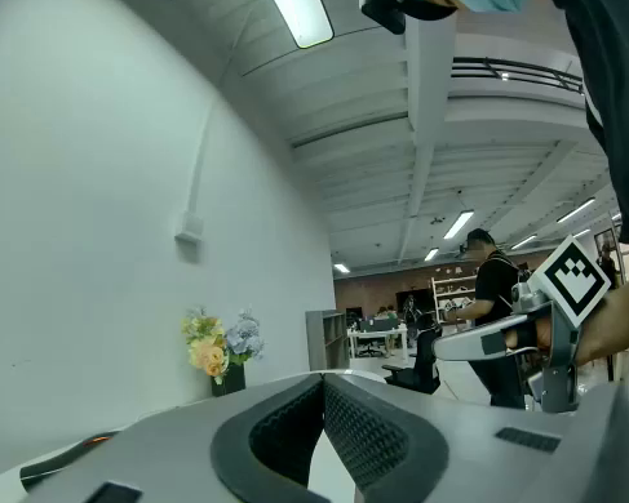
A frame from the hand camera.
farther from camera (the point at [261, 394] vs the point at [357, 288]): the point at [357, 288]
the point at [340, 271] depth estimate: 16.2 feet
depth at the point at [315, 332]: 4.8 feet
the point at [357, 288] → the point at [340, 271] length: 2.2 feet
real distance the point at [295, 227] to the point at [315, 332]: 3.0 feet
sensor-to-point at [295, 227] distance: 5.5 feet
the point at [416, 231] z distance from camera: 14.3 feet
